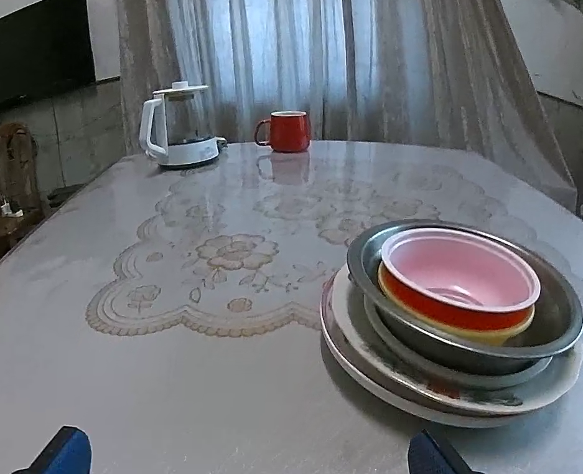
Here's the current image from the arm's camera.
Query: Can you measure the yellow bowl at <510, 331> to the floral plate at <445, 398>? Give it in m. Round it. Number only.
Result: 0.06
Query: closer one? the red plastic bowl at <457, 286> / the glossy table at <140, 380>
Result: glossy table
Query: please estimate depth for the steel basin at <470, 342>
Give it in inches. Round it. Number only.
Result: 7
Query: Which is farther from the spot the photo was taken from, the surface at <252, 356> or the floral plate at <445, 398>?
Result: surface at <252, 356>
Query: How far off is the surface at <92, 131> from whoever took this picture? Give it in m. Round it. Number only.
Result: 1.95
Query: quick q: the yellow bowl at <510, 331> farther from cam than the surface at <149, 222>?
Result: No.
